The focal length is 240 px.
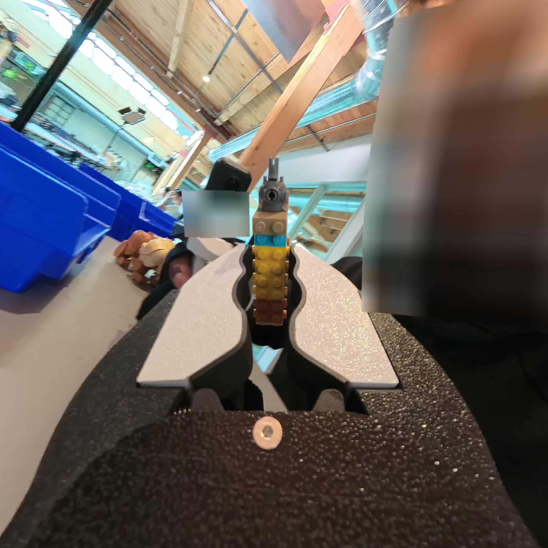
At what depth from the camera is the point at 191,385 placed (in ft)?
0.204

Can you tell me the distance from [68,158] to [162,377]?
6451 mm

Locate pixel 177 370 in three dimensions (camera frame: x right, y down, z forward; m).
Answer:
(-0.026, 0.026, 0.065)

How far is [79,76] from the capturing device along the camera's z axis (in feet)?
15.514

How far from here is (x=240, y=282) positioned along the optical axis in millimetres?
98

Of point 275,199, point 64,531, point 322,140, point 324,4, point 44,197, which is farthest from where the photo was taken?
point 322,140

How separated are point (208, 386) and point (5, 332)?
0.636ft

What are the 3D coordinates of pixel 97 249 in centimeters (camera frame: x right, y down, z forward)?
(-30.7, -4.3, 41.3)

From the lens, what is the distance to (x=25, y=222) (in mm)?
183

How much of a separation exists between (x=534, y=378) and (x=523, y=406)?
27 millimetres

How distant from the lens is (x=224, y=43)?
3.506 metres

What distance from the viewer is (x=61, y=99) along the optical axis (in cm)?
473.4

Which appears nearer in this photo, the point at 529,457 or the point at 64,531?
the point at 64,531

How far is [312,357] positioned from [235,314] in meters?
0.029

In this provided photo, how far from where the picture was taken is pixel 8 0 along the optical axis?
3.837m

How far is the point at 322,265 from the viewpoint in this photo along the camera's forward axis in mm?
109

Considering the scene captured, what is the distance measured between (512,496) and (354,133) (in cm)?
391.2

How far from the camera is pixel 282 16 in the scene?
1724mm

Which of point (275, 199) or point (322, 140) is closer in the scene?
point (275, 199)

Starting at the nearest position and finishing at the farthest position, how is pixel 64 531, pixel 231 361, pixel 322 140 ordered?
1. pixel 64 531
2. pixel 231 361
3. pixel 322 140

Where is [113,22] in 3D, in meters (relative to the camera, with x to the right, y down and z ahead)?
(-2.871, -4.493, 4.159)

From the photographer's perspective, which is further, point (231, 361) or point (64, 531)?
point (231, 361)

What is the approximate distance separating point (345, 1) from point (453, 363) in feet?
8.181
